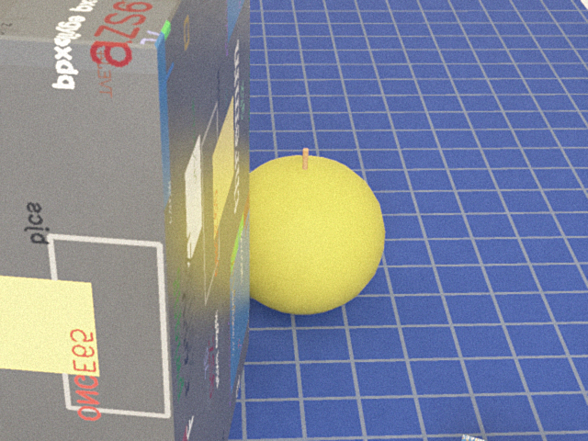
depth from camera for the surface at 255,156
A: 68.5 centimetres B: 95.9 centimetres C: 34.9 centimetres D: 48.9 centimetres
A
depth from camera for the surface at 379,138
A: 70.9 centimetres B: 45.9 centimetres
A
depth from camera for the surface at 206,360
A: 70.2 centimetres B: 39.2 centimetres
B
depth from camera for the surface at 247,232
A: 11.4 centimetres B: 49.0 centimetres C: 5.5 centimetres D: 23.7 centimetres
B
depth from camera for the surface at 119,268
A: 68.9 centimetres B: 45.9 centimetres C: 103.6 centimetres D: 30.5 centimetres
D
depth from camera for the surface at 263,243
A: 50.9 centimetres B: 5.9 centimetres C: 24.8 centimetres D: 12.0 centimetres
A
So how far away from us is the surface at 112,401 in this picture?
A: 57.6 centimetres B: 33.1 centimetres C: 19.1 centimetres
B
